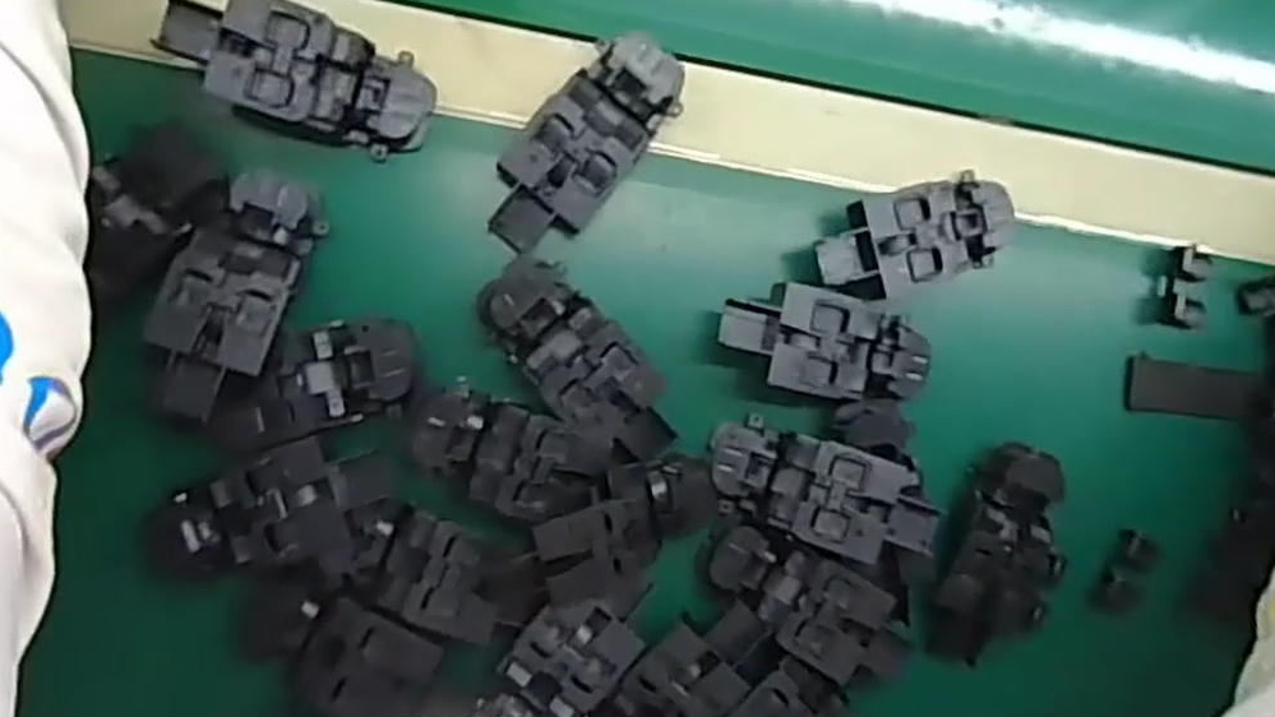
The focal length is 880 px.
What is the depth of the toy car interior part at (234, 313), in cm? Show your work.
Endpoints: (280, 177), (168, 420)
Actual span ≈ 10.4 cm
Apparent span = √((280 - 168)² + (420 - 177)²) = 268 px
Distance = focal length · actual span / apparent span = 880 · 10.4 / 268 = 34.1 cm
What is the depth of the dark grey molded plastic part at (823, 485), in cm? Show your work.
Endpoints: (708, 455), (936, 531)
Actual span ≈ 10.4 cm
Apparent span = √((936 - 708)² + (531 - 455)²) = 240 px
Distance = focal length · actual span / apparent span = 880 · 10.4 / 240 = 38.1 cm
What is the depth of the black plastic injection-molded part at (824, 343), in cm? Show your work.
Endpoints: (718, 321), (930, 367)
Actual span ≈ 9.4 cm
Apparent span = √((930 - 718)² + (367 - 321)²) = 217 px
Distance = focal length · actual span / apparent span = 880 · 9.4 / 217 = 38.1 cm
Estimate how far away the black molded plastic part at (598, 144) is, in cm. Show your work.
Endpoints: (659, 46), (503, 243)
Actual span ≈ 10.5 cm
Apparent span = √((659 - 503)² + (243 - 46)²) = 251 px
Distance = focal length · actual span / apparent span = 880 · 10.5 / 251 = 36.8 cm
